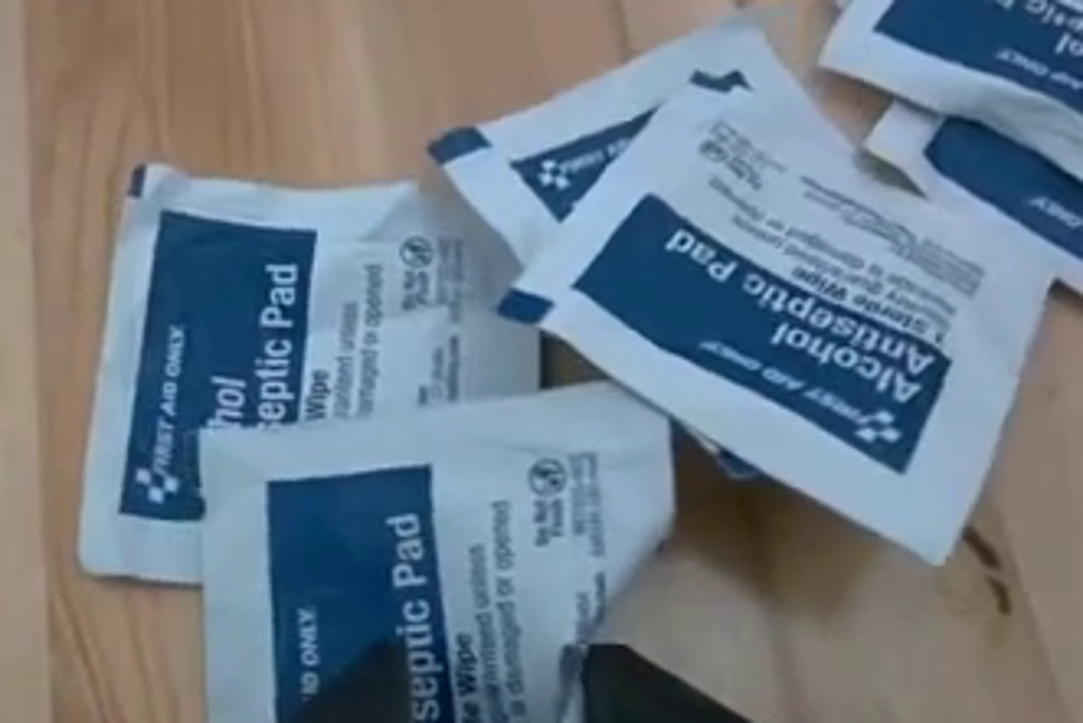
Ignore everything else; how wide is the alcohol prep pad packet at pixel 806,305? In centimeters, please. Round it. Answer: Best guess: 5 cm.
